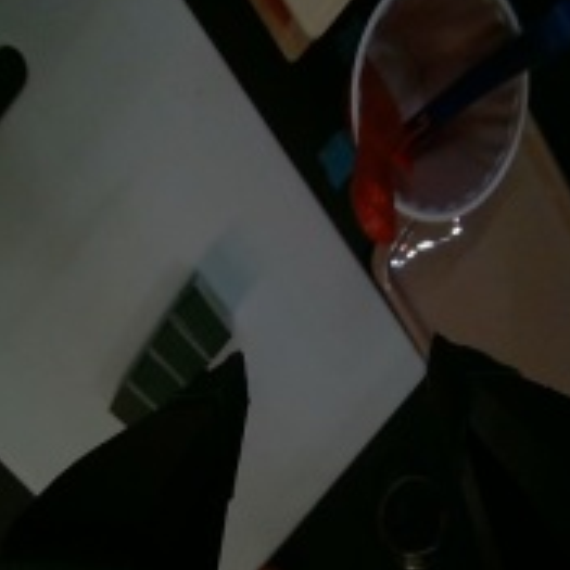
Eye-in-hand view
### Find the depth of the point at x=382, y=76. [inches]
around 14.3 inches

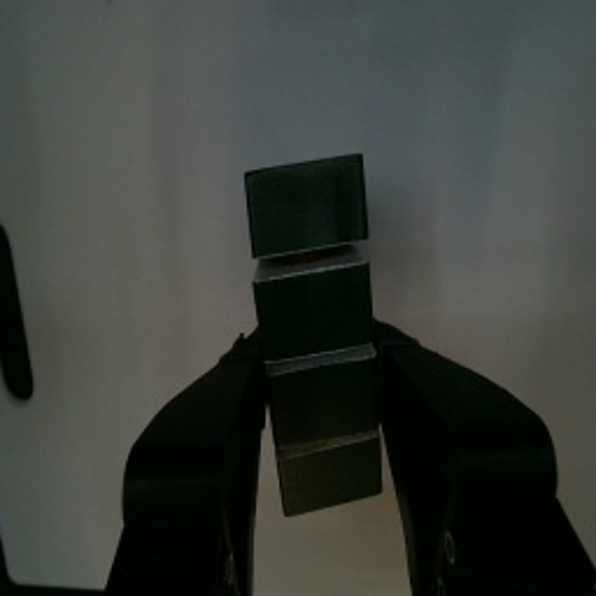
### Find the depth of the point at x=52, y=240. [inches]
around 8.3 inches

